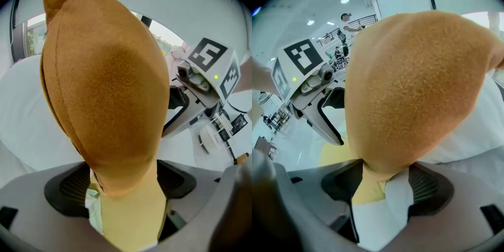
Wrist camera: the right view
Q1. Camera-to-spot at (390, 192) range?
A1. 19.4 cm from the camera.

Q2. Give me the range from the camera to the spot at (333, 122).
A2. It's 43.3 cm away.

Q3. For my depth test, please say which of the spot at (372, 181) and the spot at (341, 148) is the farther object.
A3. The spot at (341, 148), I'd say.

Q4. Using depth, how far is the spot at (341, 148) from the spot at (333, 122)?
A4. My estimate is 18.1 cm.

Q5. How far is the spot at (336, 78) from me, looking through this camera?
A5. About 14.7 cm from the camera.

Q6. How far away from the viewer does the spot at (334, 150) sit?
A6. 35.5 cm or so.

Q7. Camera-to-spot at (322, 84) range?
A7. It's about 11.9 cm away.

